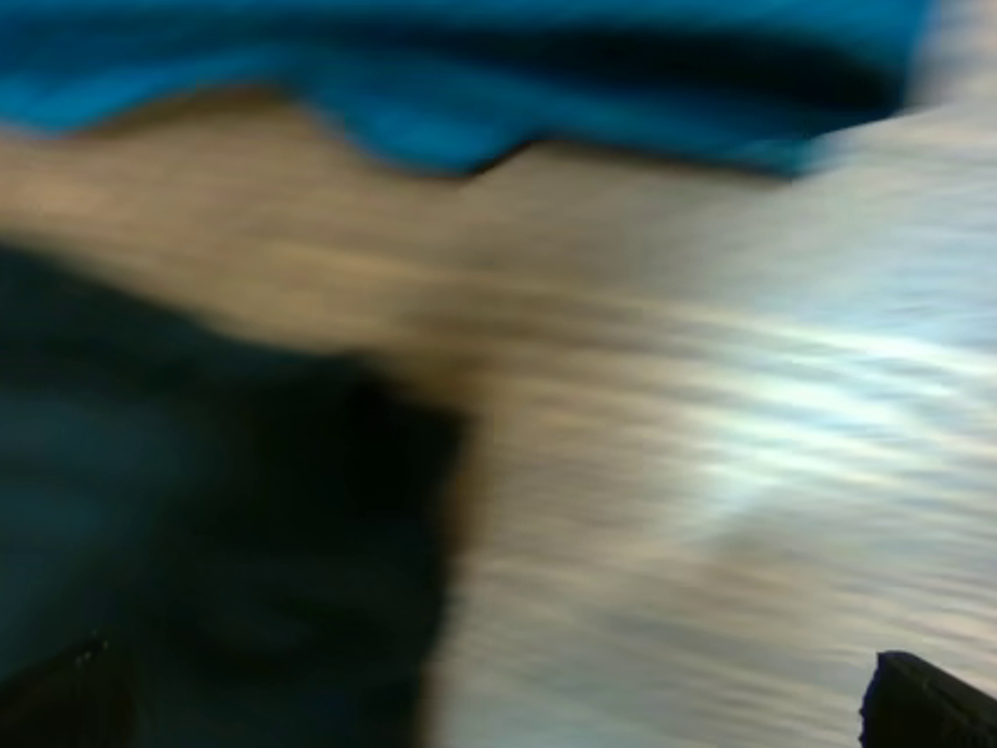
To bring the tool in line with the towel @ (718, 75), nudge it right.
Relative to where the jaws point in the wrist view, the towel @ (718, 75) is 3 inches up.
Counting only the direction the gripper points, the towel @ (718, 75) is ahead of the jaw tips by 3 inches.
